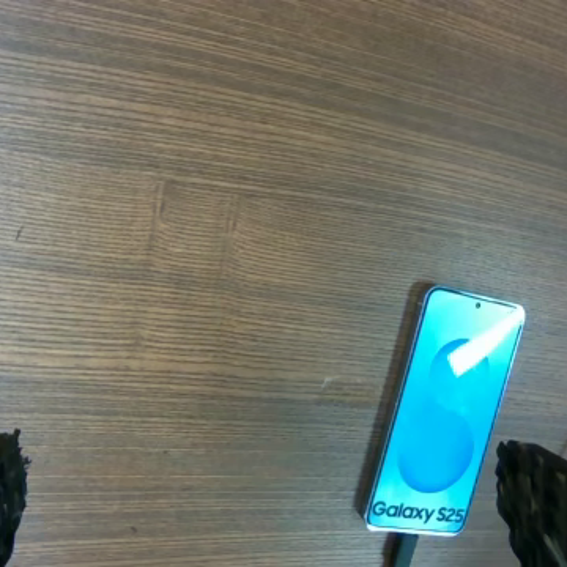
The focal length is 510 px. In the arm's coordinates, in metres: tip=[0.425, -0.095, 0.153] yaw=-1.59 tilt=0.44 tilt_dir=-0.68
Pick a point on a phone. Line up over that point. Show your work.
Phone: at (468, 329)
Going straight down, the gripper lands at: (175, 316)
Offset right in the image ≈ 0.167 m
Offset up in the image ≈ -0.014 m
Image right, in the arm's axes = (cos(yaw), sin(yaw)) = (cos(-1.59), sin(-1.59)) = (-0.019, -1.000)
Image up, in the arm's axes = (-sin(yaw), cos(yaw)) = (1.000, -0.019)
Move = offset right × image right + offset up × image up = 0.167 × (-0.019, -1.000) + (-0.014) × (1.000, -0.019) = (-0.017, -0.167) m
New position = tip + move = (0.425, -0.095) + (-0.017, -0.167) = (0.408, -0.262) m
Distance to move = √((-0.017)² + (-0.167)²) = 0.168 m
Already lined up (within 0.02 m)? 0.168 ≥ 0.02, so no
